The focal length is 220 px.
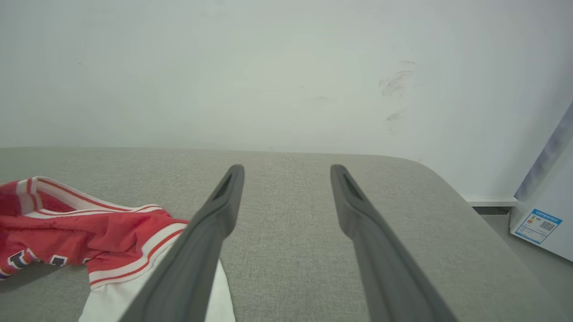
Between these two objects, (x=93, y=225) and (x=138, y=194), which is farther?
(x=138, y=194)

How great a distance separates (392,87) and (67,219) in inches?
26.63

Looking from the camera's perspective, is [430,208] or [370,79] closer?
[430,208]

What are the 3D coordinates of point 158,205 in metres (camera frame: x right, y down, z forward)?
(-0.178, 0.066, 0.301)

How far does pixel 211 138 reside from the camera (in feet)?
2.19

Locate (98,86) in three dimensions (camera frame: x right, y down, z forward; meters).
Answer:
(-0.530, -0.203, 0.598)

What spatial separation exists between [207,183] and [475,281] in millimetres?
369

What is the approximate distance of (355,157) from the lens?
18.38 inches

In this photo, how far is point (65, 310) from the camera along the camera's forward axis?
0.612 feet

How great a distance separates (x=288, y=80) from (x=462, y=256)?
1.656 feet

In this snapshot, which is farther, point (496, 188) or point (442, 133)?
point (496, 188)

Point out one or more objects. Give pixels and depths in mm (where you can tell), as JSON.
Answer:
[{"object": "garment", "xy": [81, 232], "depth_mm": 213}, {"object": "blue label", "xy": [536, 223]}]

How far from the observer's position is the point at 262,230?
10.81 inches

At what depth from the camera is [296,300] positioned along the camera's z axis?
20.8 cm

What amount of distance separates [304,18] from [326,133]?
302mm

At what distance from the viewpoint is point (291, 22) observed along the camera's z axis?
513 millimetres

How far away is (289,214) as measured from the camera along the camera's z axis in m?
0.30

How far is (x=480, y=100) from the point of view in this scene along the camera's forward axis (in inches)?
23.39
